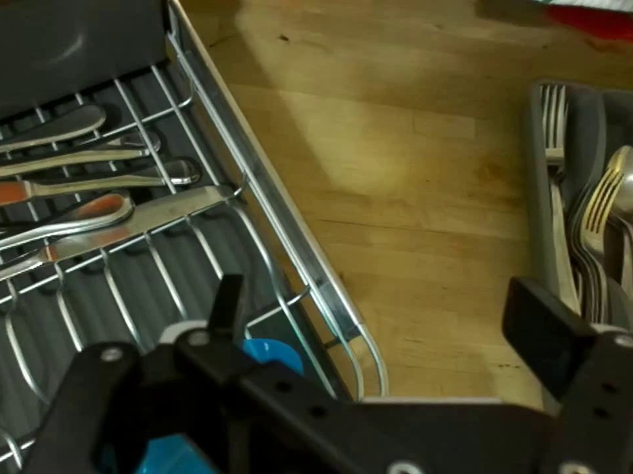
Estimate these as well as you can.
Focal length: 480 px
Give the depth of the point near (587, 126) relative to the camera. In cm, please.
Answer: The depth of the point near (587, 126) is 43.5 cm.
Are the camera and pixel (285, 78) more than 23 cm apart? (yes/no)
Answer: yes
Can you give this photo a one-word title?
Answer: Cutlery
What is the distance between the camera and the point near (624, 29)? In cm, please.
Answer: The camera is separated from the point near (624, 29) by 51.9 cm.
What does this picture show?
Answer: A dark gripper reaches over a wooden surface between a metal wire dish rack holding silverware and a grey tray with forks and spoons.
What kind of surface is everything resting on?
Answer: Everything is resting on a light brown wooden surface.
What distance separates pixel (291, 155) from the camera? In cm, please.
Answer: Judging by eye, pixel (291, 155) is 41.9 cm from the camera.
